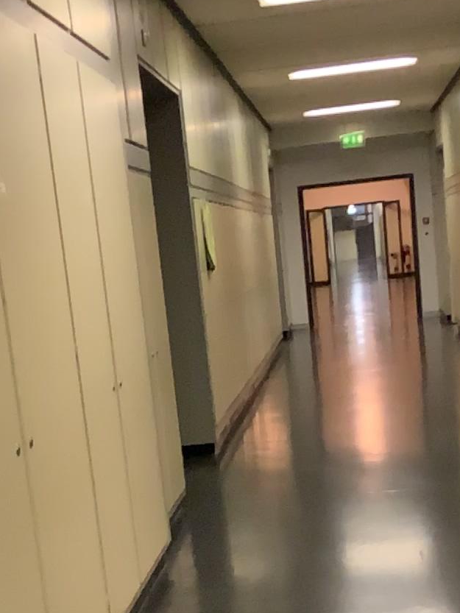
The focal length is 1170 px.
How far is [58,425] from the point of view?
11.6 ft

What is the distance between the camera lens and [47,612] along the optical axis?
326cm

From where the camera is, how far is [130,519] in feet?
15.3

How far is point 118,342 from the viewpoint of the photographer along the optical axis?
4.68 meters

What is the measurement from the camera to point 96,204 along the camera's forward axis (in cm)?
455

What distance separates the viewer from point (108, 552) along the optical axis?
4.15 m
